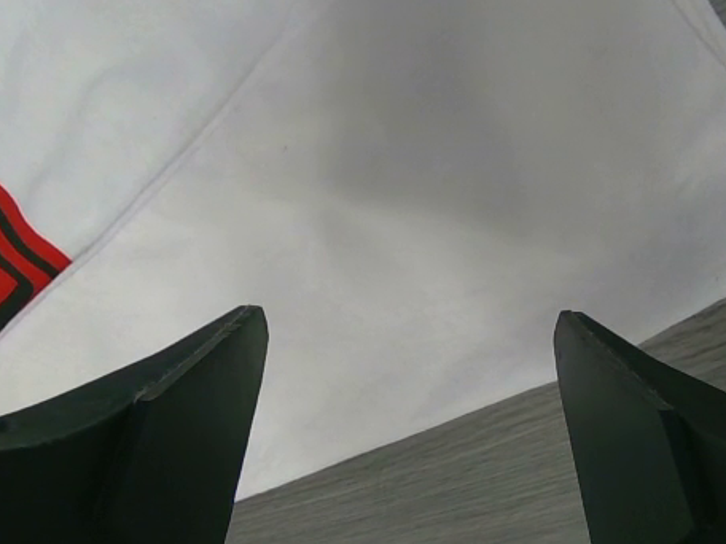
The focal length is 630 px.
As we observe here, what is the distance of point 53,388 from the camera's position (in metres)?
0.290

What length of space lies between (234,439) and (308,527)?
174 millimetres

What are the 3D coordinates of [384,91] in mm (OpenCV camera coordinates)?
(6, -48, 162)

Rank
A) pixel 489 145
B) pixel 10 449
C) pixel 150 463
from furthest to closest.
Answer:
1. pixel 489 145
2. pixel 150 463
3. pixel 10 449

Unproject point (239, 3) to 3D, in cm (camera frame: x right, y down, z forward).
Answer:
(-3.3, -7.2, 16.7)

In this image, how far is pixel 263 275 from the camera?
0.213m

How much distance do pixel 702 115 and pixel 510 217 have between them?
0.178ft

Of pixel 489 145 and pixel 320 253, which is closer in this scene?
pixel 489 145

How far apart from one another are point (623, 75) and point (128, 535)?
0.134m

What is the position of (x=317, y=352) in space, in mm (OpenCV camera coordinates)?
(-15, 28, 221)

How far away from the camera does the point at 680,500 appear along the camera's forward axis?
0.078 m

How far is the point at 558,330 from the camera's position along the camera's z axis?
170 millimetres

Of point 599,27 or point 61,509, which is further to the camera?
point 599,27

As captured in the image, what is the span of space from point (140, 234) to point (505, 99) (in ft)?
0.447

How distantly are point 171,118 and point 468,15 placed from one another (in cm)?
9.8

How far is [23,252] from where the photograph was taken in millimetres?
252

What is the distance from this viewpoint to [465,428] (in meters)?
0.221

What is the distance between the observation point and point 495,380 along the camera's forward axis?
0.200 meters

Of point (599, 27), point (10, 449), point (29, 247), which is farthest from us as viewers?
point (29, 247)

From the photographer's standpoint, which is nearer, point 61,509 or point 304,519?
point 61,509

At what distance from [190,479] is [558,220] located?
110 mm

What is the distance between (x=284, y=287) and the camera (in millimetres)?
212

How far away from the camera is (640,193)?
152 millimetres
